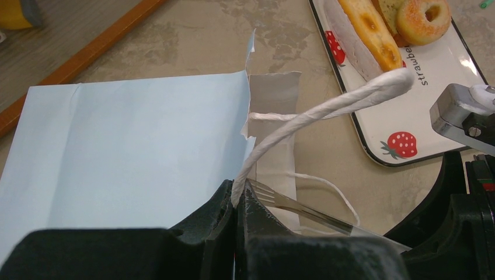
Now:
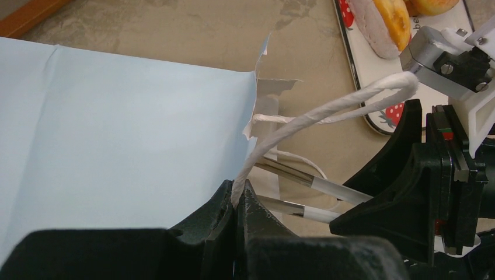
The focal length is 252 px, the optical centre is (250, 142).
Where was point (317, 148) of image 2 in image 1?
[319, 185]
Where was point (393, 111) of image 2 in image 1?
[395, 141]
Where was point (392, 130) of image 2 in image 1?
[396, 161]
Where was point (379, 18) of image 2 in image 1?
[368, 53]
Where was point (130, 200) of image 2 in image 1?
hidden
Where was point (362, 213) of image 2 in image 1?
moved
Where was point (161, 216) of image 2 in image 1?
hidden
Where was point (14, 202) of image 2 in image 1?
hidden
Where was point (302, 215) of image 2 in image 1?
hidden
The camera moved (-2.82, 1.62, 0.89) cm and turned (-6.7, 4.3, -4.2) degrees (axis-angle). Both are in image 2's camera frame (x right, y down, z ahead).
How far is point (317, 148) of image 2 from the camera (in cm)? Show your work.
Match in image 1: (319, 185)
Lens distortion: small
Corrected for the turn = (319, 185) rotated by (6.7, -4.3, 4.2) degrees = (296, 159)
Disparity in x = 296 - 317 = -21 px
Pixels from centre = 296 - 250 = 46 px
Depth = (focal length × move right - pixels from centre × move ahead) / disparity = (252 × (-2.82) - 46 × 0.89) / (-21) = (-710.64 - 40.94) / (-21) = -751.58 / (-21) = 35.8 cm
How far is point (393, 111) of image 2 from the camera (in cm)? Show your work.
Match in image 1: (395, 141)
Lens distortion: small
Corrected for the turn = (395, 141) rotated by (6.7, -4.3, 4.2) degrees = (372, 122)
Disparity in x = 372 - 393 = -21 px
Pixels from centre = 372 - 250 = 122 px
Depth = (focal length × move right - pixels from centre × move ahead) / disparity = (252 × (-2.82) - 122 × 0.89) / (-21) = (-710.64 - 108.58) / (-21) = -819.22 / (-21) = 39.0 cm
